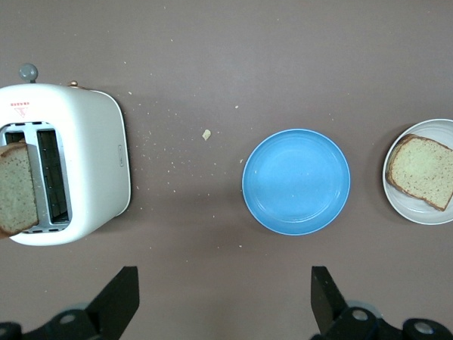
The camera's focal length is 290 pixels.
the 3d offset from hand to the white rounded toaster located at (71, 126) in hand frame
21.8 cm to the left, 8.9 cm up and 22.7 cm forward to get there.
would 20 cm of forward travel leave the gripper short of the blue plate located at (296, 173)
Yes.
how far is the blue plate off the gripper centerline, left or right?
Probably 10.8 cm to the right.
